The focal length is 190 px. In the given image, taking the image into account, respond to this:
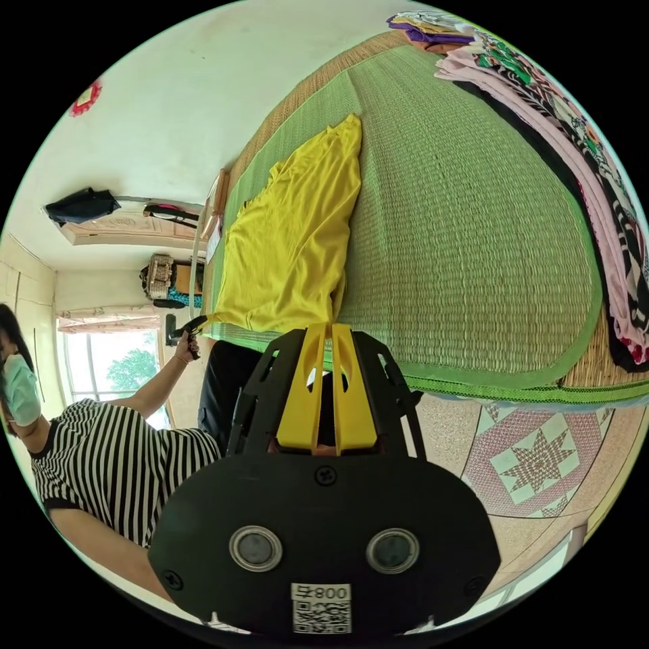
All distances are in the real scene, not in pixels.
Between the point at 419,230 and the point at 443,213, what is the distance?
3.1cm

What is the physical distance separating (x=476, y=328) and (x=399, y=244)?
11.3 cm

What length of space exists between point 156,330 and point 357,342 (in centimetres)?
338.2

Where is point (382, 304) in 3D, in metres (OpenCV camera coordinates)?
(0.058, -0.028, 0.196)

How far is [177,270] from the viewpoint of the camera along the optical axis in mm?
1953

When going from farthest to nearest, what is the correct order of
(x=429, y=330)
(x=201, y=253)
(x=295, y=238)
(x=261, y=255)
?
1. (x=201, y=253)
2. (x=261, y=255)
3. (x=295, y=238)
4. (x=429, y=330)

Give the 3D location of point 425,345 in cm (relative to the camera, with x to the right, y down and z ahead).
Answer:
(9.2, 1.4, 16.4)

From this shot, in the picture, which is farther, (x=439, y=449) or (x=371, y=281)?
(x=439, y=449)

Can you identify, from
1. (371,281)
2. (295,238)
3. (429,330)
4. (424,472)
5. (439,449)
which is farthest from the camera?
(439,449)

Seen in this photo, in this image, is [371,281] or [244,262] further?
[244,262]

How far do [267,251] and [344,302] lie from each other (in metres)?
0.25

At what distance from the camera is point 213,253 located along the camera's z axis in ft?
2.89

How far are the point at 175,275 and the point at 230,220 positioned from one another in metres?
2.00

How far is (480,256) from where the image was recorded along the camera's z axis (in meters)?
0.12

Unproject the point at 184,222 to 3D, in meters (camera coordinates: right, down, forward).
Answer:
(-1.138, -0.853, 1.102)

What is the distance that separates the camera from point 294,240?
301mm

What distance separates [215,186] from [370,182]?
110.3 cm

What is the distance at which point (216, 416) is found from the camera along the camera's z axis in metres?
0.49

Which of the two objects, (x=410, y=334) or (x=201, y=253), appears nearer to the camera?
(x=410, y=334)

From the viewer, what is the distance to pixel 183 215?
1037mm

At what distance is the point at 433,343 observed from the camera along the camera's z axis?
0.518ft

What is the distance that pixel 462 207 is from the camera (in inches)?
5.09

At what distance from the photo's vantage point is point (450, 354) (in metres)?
0.15
